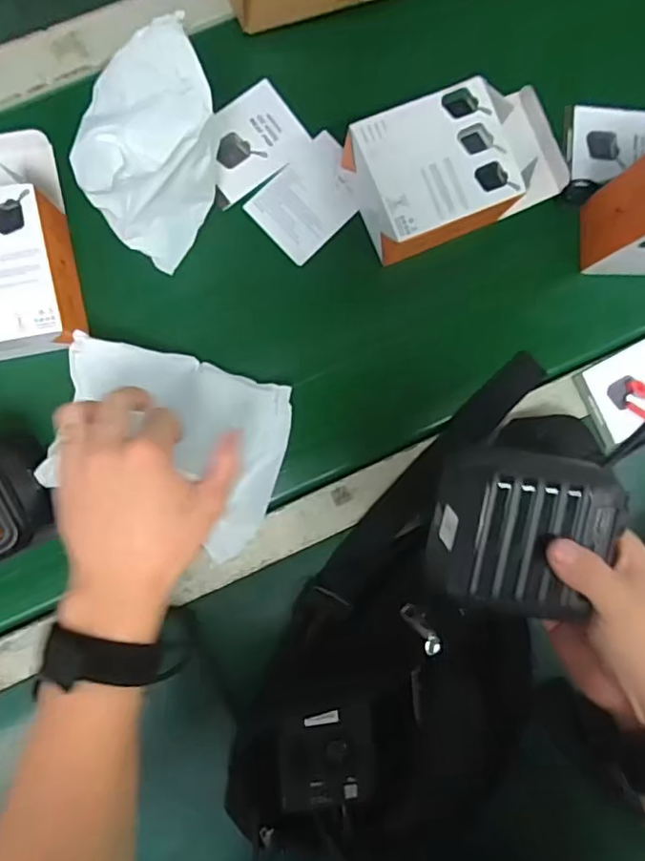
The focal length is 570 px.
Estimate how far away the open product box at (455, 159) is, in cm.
46.8
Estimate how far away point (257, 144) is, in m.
0.483
